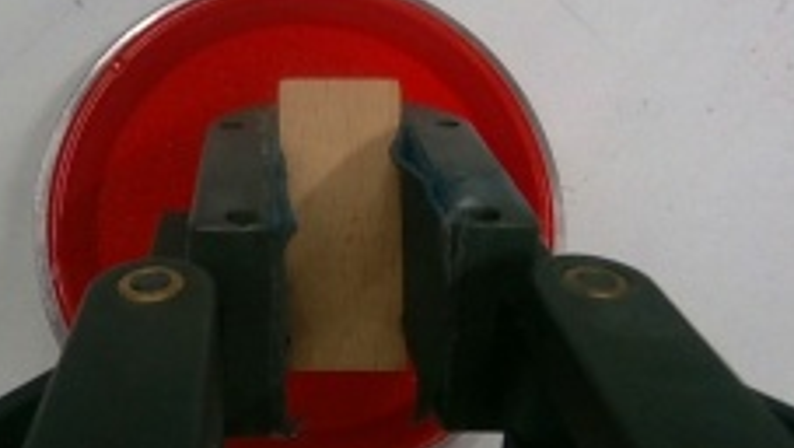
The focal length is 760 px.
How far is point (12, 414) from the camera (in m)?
0.073
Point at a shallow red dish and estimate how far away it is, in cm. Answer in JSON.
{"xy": [271, 26], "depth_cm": 11.7}
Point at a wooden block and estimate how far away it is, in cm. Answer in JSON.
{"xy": [337, 113], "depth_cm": 9.9}
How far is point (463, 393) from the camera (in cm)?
8.6
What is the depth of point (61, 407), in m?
0.061
